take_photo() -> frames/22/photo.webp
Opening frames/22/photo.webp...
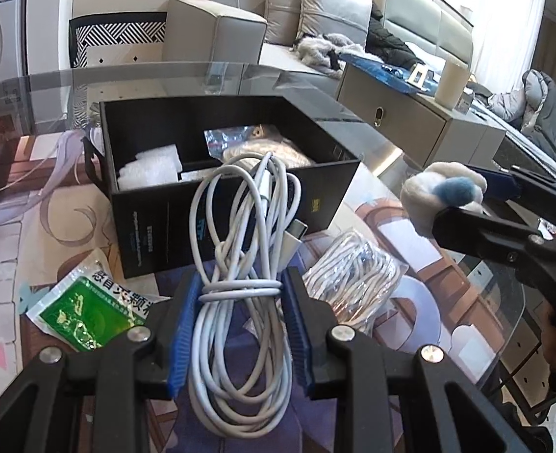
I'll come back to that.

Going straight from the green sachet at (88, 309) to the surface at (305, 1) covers 1.556 m.
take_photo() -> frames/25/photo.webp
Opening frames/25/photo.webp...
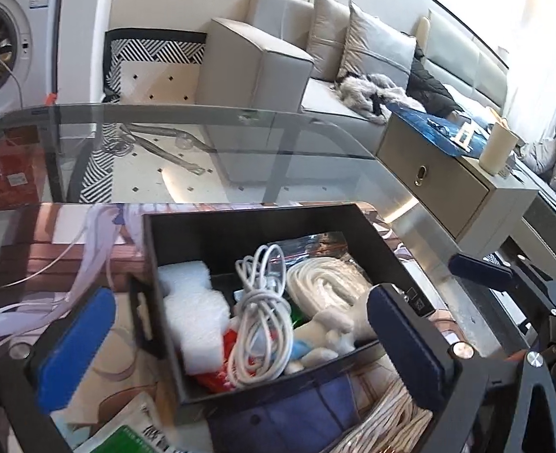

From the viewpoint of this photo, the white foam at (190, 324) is 0.160 m away.
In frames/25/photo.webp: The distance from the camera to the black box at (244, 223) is 0.215 m.
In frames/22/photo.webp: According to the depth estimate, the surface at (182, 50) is 1.066 m from the camera.
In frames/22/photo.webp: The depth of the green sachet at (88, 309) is 0.144 m.
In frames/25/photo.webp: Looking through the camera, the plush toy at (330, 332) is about 0.170 m away.
